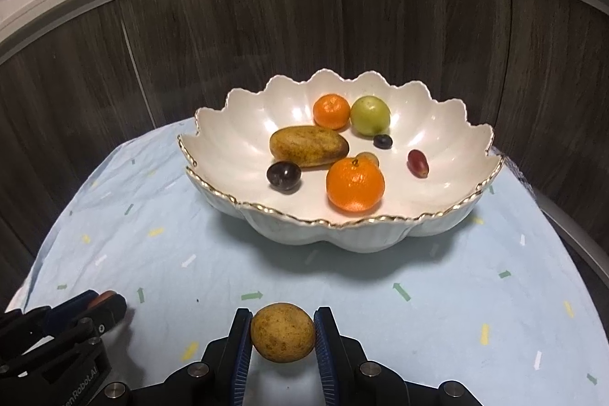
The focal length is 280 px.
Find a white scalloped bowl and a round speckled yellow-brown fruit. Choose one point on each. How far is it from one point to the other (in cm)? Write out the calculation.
White scalloped bowl: at (452, 129), depth ≈ 23.9 cm
Round speckled yellow-brown fruit: at (283, 332), depth ≈ 10.1 cm
Gap across the image ≈ 23.3 cm
Depth gap = 23.9 − 10.1 = 13.8 cm
Distance = √(gap across the image² + depth gap²) = √(23.3² + 13.8²) = 27.1 cm
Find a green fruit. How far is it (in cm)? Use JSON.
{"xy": [371, 115], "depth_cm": 27.8}
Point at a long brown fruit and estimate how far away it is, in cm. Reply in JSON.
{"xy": [308, 147], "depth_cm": 24.9}
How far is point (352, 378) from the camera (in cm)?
7.1
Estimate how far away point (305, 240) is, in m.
0.173
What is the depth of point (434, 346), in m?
0.147
